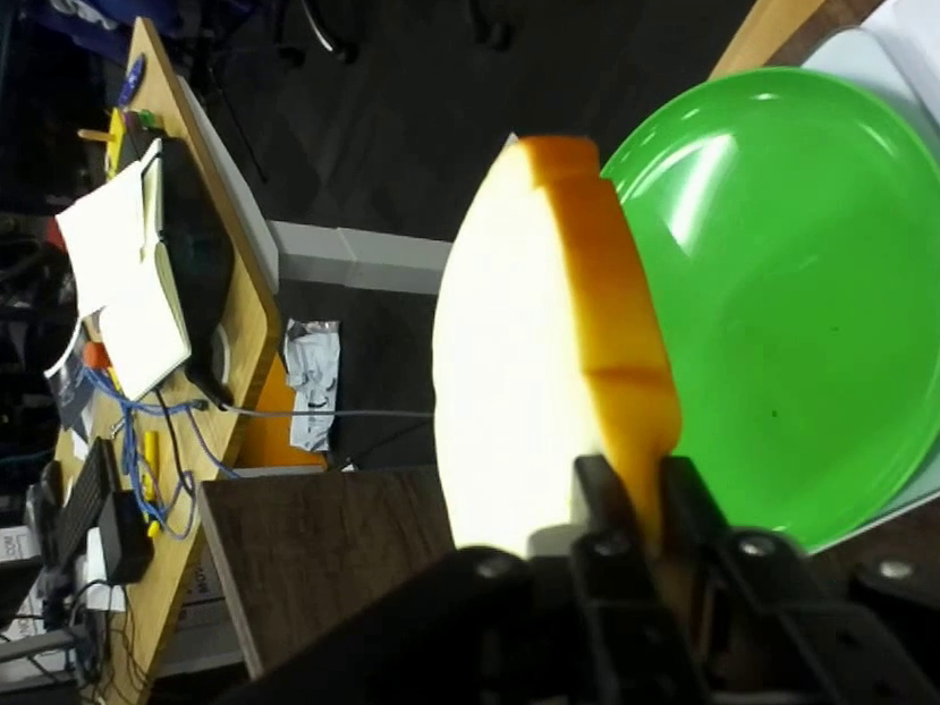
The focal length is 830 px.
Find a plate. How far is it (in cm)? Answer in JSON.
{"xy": [776, 177], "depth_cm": 28.5}
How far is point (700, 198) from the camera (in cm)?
30.8
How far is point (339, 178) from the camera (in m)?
2.612
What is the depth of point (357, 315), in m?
2.657
